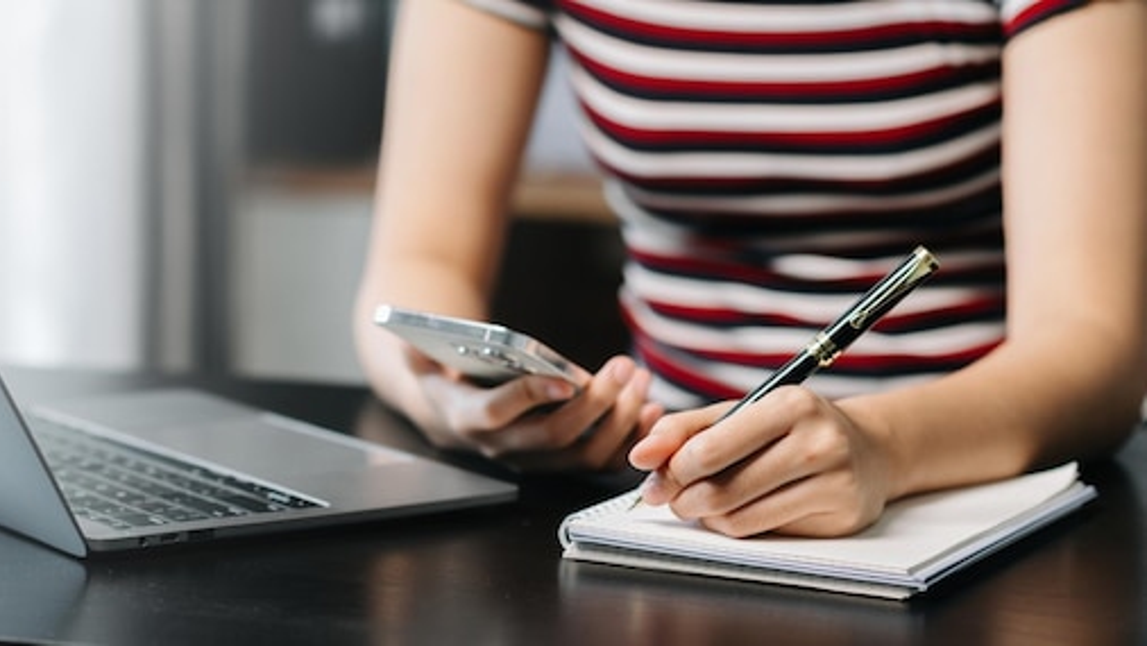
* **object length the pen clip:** 38 mm
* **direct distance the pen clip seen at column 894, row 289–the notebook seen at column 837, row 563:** 117 mm
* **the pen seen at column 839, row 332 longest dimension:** 140 mm
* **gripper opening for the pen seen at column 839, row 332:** 10 mm
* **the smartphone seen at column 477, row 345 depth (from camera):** 1151 mm
